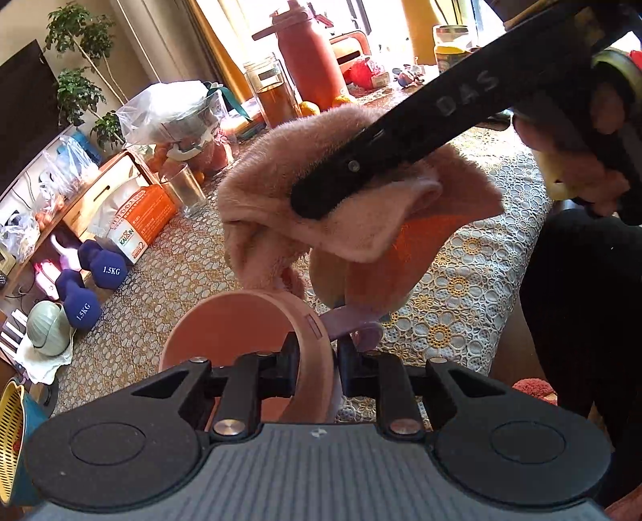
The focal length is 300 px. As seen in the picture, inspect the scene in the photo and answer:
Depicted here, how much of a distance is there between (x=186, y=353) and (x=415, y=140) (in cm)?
15.4

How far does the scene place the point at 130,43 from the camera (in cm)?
110.6

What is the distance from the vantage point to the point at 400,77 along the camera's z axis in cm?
55.1

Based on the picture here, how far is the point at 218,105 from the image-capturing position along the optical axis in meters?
0.483

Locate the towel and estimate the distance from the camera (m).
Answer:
(281, 200), 0.151 m

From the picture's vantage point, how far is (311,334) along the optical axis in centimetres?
13.1

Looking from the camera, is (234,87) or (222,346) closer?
(222,346)

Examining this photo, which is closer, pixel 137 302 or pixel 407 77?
pixel 137 302

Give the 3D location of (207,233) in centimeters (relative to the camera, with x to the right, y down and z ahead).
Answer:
(-15.5, -4.7, 40.1)

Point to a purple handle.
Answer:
(352,320)

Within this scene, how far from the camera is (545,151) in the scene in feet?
0.338

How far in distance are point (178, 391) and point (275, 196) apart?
0.357ft

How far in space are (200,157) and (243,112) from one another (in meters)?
0.114

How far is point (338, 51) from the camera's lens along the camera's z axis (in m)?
0.567

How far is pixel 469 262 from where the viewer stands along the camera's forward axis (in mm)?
241

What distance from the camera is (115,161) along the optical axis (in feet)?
4.065

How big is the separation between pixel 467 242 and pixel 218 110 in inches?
19.03

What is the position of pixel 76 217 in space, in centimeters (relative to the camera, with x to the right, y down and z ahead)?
(-121.8, -25.2, 113.4)

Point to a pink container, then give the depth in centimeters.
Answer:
(241, 324), 16.3 centimeters

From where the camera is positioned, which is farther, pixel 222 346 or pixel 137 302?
pixel 137 302
